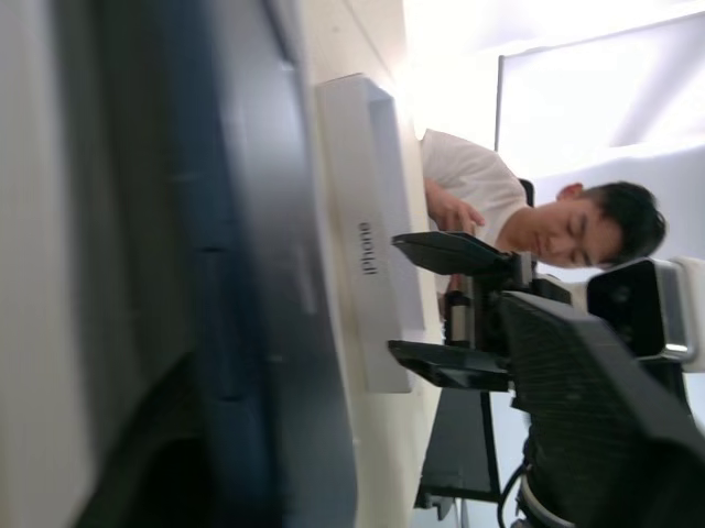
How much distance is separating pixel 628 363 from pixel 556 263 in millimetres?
905

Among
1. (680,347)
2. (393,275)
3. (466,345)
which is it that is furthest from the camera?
(393,275)

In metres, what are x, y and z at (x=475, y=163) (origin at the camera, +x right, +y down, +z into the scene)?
(0.276, -0.230, 0.979)

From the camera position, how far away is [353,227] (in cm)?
30.2

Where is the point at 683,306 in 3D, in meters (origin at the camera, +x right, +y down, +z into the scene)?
(0.140, 0.018, 0.181)

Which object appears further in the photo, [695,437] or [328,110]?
[328,110]

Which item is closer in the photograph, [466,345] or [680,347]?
[680,347]

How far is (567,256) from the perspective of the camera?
87.1 centimetres

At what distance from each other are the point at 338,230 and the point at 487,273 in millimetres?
107

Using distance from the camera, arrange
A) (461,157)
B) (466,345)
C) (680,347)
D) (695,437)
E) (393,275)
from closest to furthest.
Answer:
1. (695,437)
2. (680,347)
3. (466,345)
4. (393,275)
5. (461,157)

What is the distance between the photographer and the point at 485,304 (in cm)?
23.5

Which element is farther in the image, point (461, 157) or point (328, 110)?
point (461, 157)

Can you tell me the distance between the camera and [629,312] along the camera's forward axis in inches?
7.67

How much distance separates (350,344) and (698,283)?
19.4cm

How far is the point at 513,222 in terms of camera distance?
94.6 cm

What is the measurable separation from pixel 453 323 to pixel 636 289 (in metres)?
0.09

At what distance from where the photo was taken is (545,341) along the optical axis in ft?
0.26

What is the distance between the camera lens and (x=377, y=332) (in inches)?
12.40

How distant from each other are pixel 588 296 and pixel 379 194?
14.5cm

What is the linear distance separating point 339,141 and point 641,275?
0.635ft

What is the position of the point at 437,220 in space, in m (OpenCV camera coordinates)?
(0.165, -0.087, 0.846)

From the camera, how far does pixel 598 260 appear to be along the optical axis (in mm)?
857

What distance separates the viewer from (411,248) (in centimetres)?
20.3
